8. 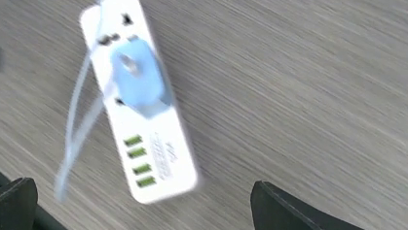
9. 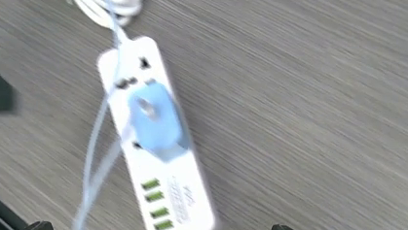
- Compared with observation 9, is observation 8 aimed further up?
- No
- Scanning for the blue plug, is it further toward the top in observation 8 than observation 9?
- Yes
